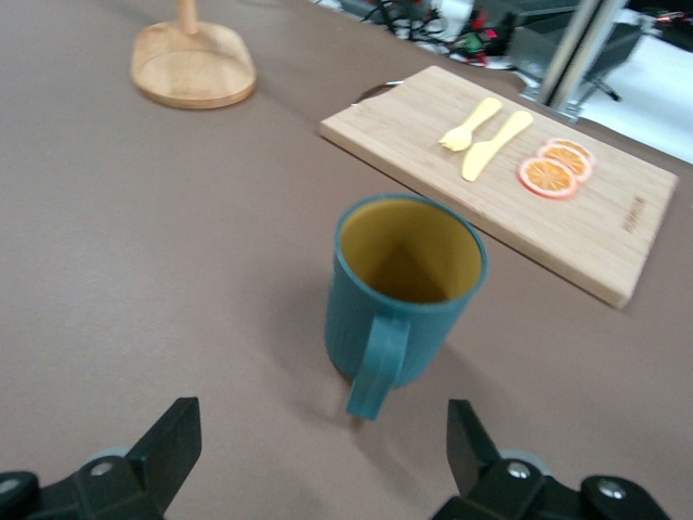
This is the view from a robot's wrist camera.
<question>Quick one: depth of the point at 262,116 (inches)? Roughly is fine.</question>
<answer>~18 inches</answer>
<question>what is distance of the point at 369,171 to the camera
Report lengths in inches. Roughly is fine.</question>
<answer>~17 inches</answer>
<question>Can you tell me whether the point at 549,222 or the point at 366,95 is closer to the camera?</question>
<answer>the point at 549,222</answer>
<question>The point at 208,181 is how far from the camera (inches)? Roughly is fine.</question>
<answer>~15 inches</answer>
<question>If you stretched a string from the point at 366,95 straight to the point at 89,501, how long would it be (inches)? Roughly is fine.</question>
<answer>~20 inches</answer>
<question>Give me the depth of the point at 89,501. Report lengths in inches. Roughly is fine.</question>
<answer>~4 inches</answer>
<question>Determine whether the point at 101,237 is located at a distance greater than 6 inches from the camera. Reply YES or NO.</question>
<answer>YES</answer>
